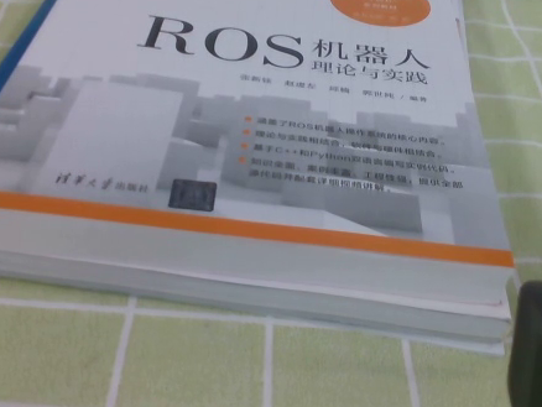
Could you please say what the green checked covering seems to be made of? Fabric, it seems.
Give me the range from the camera to the surface at (188, 250). Measure in mm. Return JSON. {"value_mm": 249}
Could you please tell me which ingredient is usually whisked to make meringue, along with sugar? Egg whites.
Compute the depth of the point @ (271, 120) in camera coordinates. Measure in mm. Return JSON. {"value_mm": 287}
what is distance of the surface at (149, 134) to the camera
Measure in mm. Return JSON. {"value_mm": 279}
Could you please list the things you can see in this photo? I can see a book with a white, grey and orange cover, a green checked cloth beneath it, and a dark object at the right edge.
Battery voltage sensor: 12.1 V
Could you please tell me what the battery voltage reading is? The battery voltage reading is 12.1 V.
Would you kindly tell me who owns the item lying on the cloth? I'm sorry, but I can't tell who owns it from a photo.
Find the real distance, not the image one, between the surface at (283, 324) and the point @ (271, 120). Measure in mm. Return JSON. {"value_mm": 80}
